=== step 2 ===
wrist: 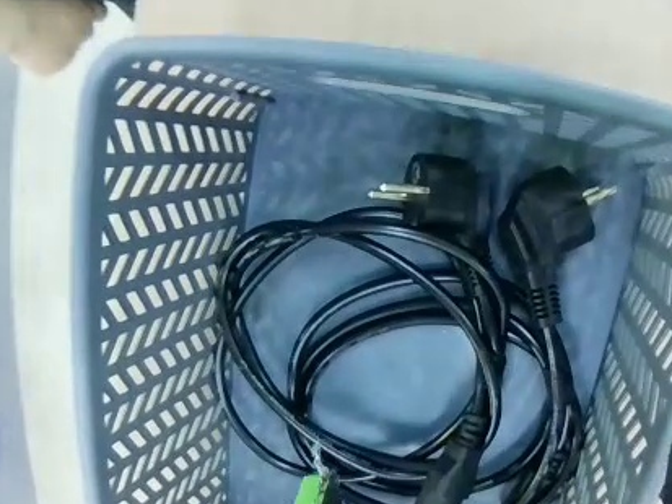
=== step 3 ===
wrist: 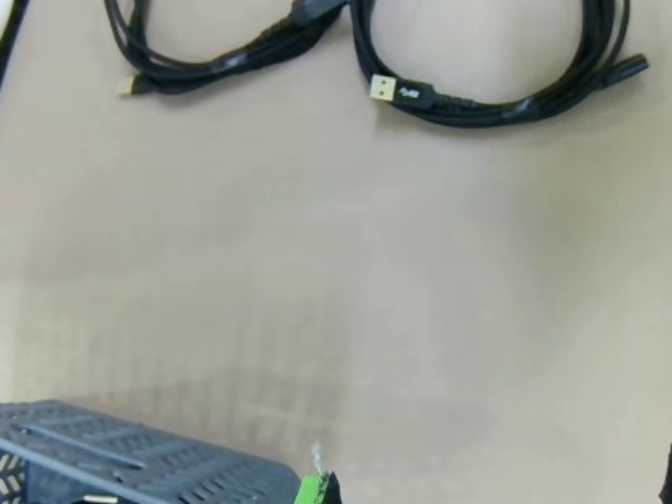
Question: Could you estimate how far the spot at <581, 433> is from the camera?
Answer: About 28.9 cm.

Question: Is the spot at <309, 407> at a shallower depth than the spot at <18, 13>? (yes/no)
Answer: Yes.

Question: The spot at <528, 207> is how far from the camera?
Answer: About 31.1 cm.

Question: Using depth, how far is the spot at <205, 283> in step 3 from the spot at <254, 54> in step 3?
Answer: About 14.2 cm.

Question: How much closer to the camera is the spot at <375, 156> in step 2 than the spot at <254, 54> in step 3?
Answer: 5.5 cm.

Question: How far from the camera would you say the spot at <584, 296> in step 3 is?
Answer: About 29.8 cm.

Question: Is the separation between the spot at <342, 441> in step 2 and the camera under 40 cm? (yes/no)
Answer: Yes.

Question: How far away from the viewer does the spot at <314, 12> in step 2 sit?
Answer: About 29.5 cm.

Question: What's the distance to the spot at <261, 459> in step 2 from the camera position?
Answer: About 34.9 cm.

